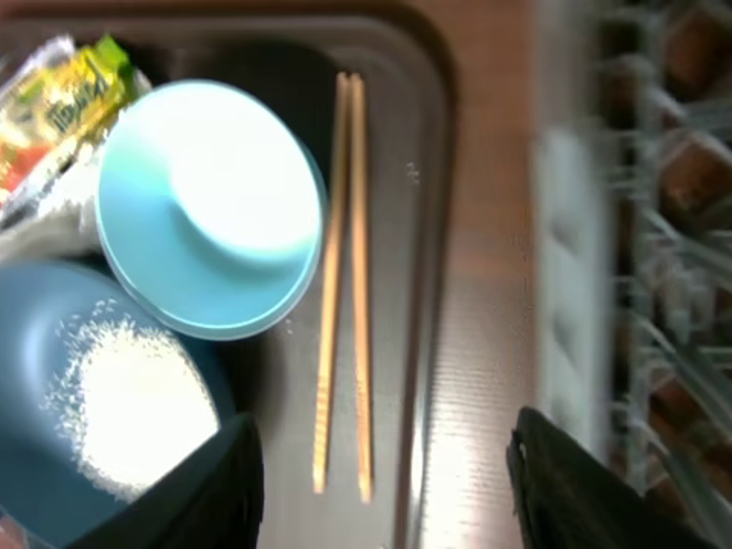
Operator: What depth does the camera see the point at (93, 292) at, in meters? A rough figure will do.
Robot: ~0.30 meters
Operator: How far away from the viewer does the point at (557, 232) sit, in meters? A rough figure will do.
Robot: ~0.19 meters
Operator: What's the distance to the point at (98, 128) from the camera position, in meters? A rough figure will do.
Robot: ~0.27 meters
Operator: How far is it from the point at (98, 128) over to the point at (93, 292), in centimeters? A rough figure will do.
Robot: ~10 centimeters
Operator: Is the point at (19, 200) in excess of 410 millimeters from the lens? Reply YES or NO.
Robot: NO
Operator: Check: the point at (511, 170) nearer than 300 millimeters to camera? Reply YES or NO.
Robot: YES
